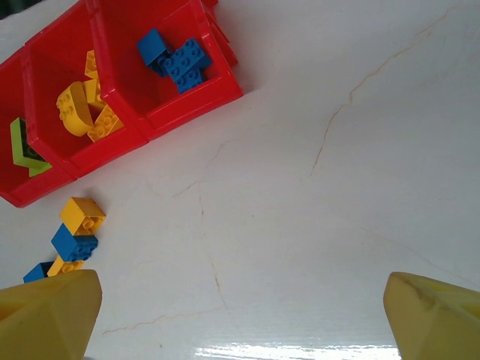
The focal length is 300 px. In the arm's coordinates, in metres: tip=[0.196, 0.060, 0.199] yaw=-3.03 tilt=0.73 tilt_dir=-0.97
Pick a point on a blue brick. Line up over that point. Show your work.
Blue brick: pixel (72, 247)
Going straight down, the gripper lands at: (324, 248)
Gap right in the picture ~ -0.292 m
Gap up in the picture ~ -0.005 m
Picture right, in the arm's axes = (cos(yaw), sin(yaw)) = (cos(-3.03), sin(-3.03)) = (-0.994, -0.111)
Picture up, in the arm's axes = (-sin(yaw), cos(yaw)) = (0.111, -0.994)
Move = gap right * picture right + gap up * picture up = -0.292 * (-0.994, -0.111) + (-0.005) * (0.111, -0.994) = (0.290, 0.037) m
New position = tip + move = (0.196, 0.060) + (0.290, 0.037) = (0.486, 0.097) m
Distance to move = sqrt(0.290**2 + 0.037**2) = 0.292 m
Lined up before moving (within 0.02 m)? 0.292 >= 0.02, so no
